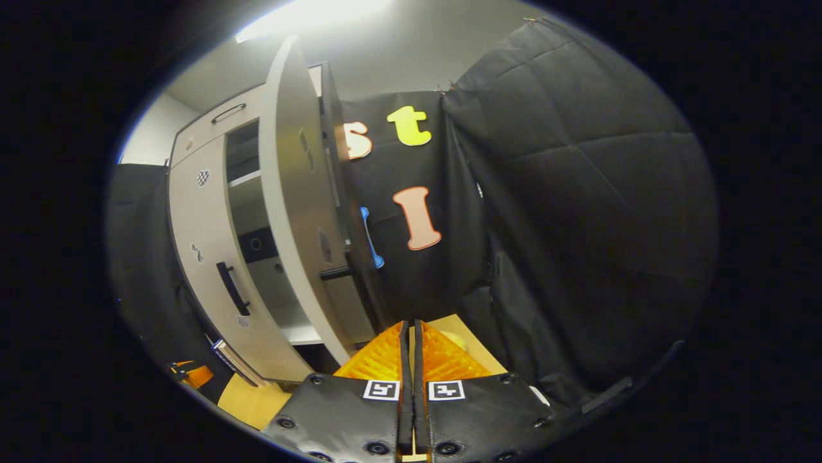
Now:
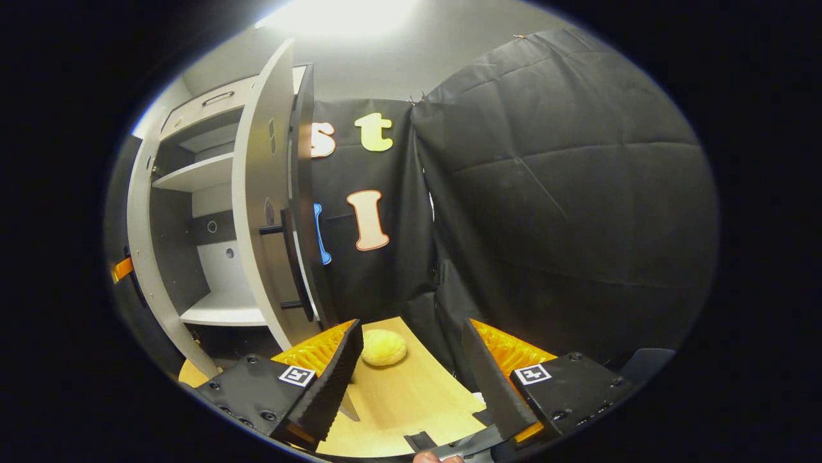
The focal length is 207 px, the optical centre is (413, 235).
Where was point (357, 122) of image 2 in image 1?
[389, 117]
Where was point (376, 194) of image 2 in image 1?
[423, 190]
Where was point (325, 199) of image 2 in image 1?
[370, 200]
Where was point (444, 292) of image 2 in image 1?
[499, 286]
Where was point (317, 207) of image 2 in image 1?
[364, 210]
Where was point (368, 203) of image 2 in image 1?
[415, 200]
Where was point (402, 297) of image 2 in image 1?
[457, 293]
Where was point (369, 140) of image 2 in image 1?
[406, 135]
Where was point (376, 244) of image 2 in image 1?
[428, 242]
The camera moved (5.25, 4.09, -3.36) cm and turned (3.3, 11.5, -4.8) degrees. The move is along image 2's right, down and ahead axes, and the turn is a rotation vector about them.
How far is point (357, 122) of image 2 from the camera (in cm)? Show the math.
Match in image 1: (389, 117)
Lens distortion: too large to triangulate
Estimated depth ≈ 93.3 cm
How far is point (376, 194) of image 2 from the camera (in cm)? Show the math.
Match in image 1: (423, 190)
Lens distortion: small
Corrected for the turn = (423, 190) rotated by (-3.3, -11.5, 4.8) degrees = (385, 201)
Disparity in x = 385 - 376 = 9 px, too small to triangulate
Estimated depth ≈ 98.5 cm
